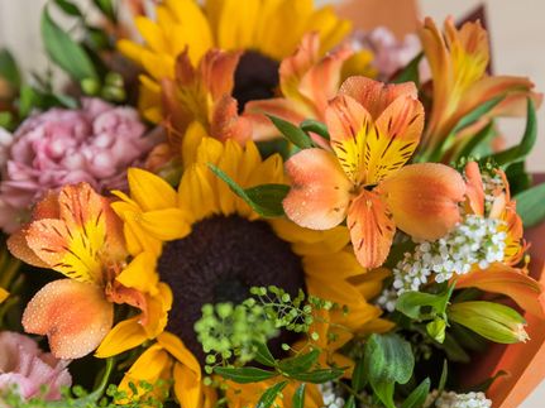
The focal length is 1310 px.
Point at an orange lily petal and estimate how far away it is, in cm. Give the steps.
Position in the image: (79, 235)
Edges: (65, 274), (92, 190)
Span in the image = √((92 − 65)² + (274 − 190)²) = 88 px
Physical span ≈ 3.1 cm
Depth = focal length × physical span / span in the image = 1310 × 3.1 / 88 = 46.1 cm
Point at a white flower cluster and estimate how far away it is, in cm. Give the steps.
Position in the image: (448, 257)
Edges: (378, 298), (503, 224)
Span in the image = √((503 − 378)² + (298 − 224)²) = 145 px
Physical span ≈ 4.8 cm
Depth = focal length × physical span / span in the image = 1310 × 4.8 / 145 = 43.4 cm
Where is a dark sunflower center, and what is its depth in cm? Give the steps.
Position in the image: (224, 269)
Edges: (173, 292), (285, 241)
Span in the image = √((285 − 173)² + (292 − 241)²) = 123 px
Physical span ≈ 4.6 cm
Depth = focal length × physical span / span in the image = 1310 × 4.6 / 123 = 49.0 cm
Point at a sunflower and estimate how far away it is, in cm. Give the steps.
Position in the image: (229, 267)
Edges: (113, 206), (388, 325)
Span in the image = √((388 − 113)² + (325 − 206)²) = 300 px
Physical span ≈ 11.0 cm
Depth = focal length × physical span / span in the image = 1310 × 11.0 / 300 = 48.0 cm
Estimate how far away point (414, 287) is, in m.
0.44
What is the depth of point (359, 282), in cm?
48.1
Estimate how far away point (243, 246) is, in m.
0.49
